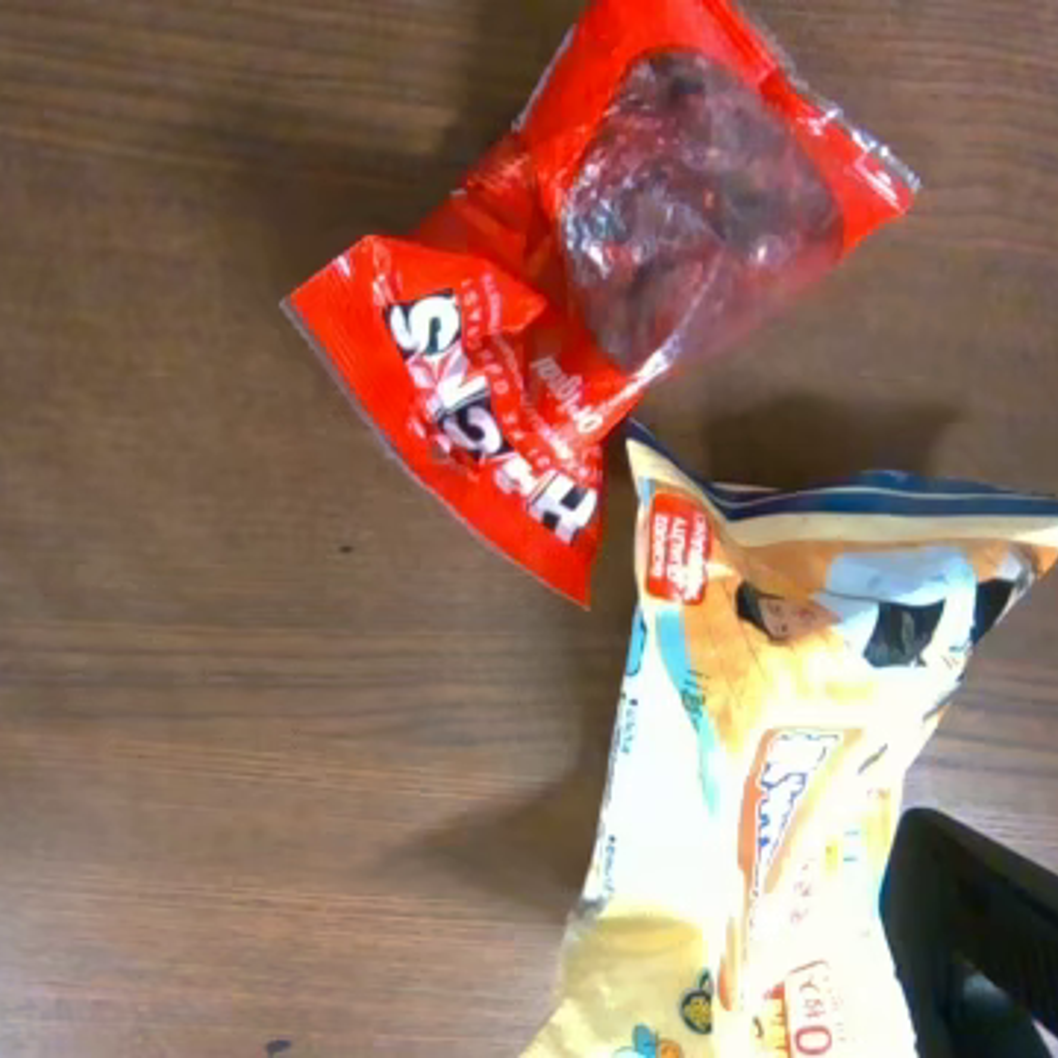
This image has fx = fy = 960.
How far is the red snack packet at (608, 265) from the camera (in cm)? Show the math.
Actual size ≈ 13.9 cm
Edge pixels: (415, 471), (788, 75)
Size in pixels = sqrt((788 - 415)^2 + (471 - 75)^2) = 544 px
Depth = focal length * actual size / size in pixels = 960 * 13.9 / 544 = 24.5 cm
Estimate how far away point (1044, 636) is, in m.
0.308
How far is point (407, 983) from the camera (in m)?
0.325
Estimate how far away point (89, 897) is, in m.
0.315
